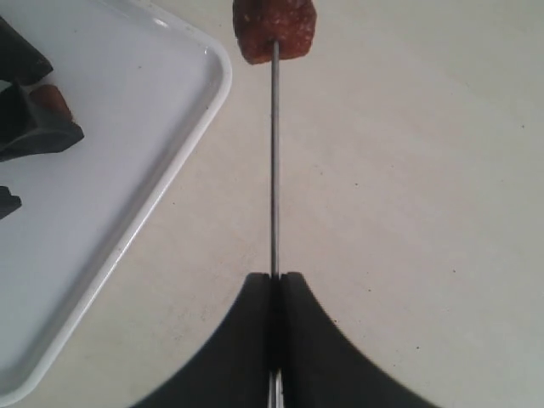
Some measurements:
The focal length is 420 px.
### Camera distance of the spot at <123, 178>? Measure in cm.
26.3 centimetres

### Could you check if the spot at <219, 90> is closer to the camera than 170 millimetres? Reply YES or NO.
NO

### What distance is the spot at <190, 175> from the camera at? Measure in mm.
264 millimetres

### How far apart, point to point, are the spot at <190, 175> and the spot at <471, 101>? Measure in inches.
7.3 inches

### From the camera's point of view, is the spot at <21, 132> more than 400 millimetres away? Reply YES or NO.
NO

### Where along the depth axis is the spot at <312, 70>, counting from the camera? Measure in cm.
27.5 centimetres

